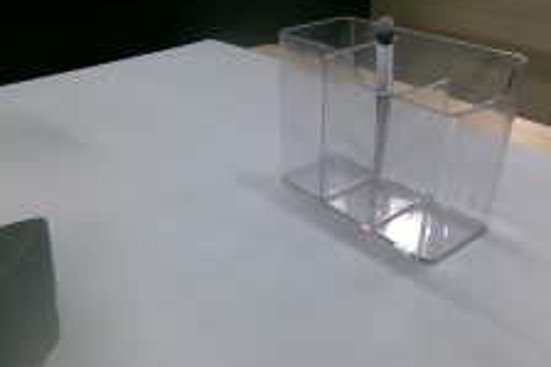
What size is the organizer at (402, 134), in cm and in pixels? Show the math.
Actual size ≈ 13.3 cm
Opposite edges: (280, 107), (502, 163)
Size in the image = √((502 − 280)² + (163 − 107)²) = 229 px
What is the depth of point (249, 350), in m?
0.24
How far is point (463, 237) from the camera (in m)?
0.29
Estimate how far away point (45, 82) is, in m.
0.57
